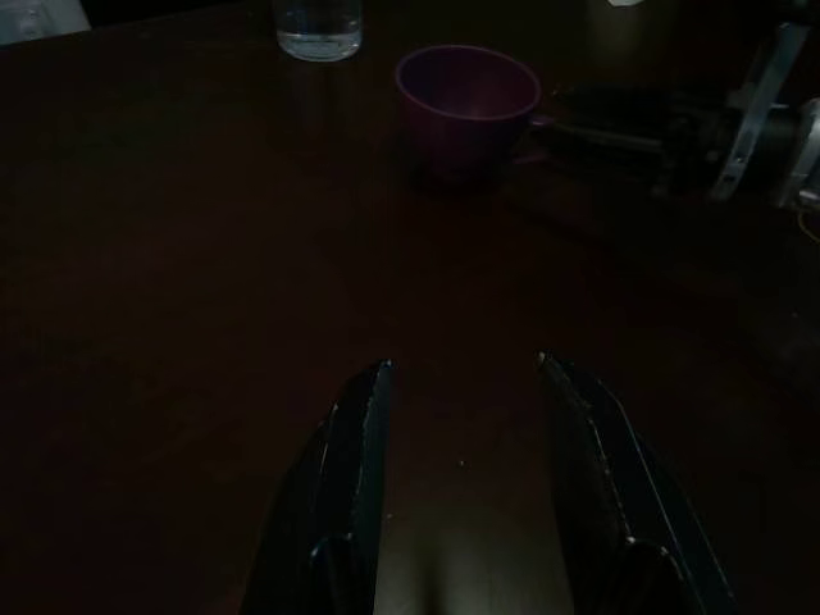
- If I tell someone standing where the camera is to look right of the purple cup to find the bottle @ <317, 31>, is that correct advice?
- No.
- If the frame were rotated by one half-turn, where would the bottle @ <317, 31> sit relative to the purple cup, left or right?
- Right.
